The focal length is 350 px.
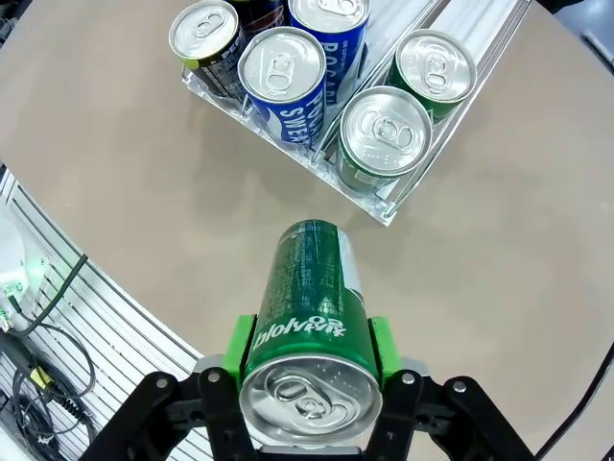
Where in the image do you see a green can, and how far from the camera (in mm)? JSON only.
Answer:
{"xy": [308, 308], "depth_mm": 118}

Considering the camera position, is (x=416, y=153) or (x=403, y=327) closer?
(x=416, y=153)

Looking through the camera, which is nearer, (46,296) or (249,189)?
(249,189)

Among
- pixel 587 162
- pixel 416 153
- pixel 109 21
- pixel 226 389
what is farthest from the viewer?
pixel 109 21

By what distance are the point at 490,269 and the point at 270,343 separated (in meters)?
0.291

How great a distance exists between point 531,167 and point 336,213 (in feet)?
0.724

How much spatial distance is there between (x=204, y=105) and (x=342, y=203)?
0.174 metres

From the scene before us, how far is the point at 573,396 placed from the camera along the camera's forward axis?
0.315 meters

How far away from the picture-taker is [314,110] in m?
0.218

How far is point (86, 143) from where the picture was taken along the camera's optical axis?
34.0 centimetres

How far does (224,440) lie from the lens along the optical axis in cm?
7.8

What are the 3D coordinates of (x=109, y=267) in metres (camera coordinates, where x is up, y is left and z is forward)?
(-0.031, 0.218, 0.341)

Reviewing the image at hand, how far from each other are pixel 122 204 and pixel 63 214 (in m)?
0.092

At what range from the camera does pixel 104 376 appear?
49.1 cm

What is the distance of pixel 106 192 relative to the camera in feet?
1.116

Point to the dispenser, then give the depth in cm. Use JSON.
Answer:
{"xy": [384, 212], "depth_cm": 31.8}

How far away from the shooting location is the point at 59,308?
49.4 centimetres

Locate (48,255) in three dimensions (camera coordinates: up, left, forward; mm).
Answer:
(-29, 455, 491)

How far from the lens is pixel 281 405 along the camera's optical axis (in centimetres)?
10.2
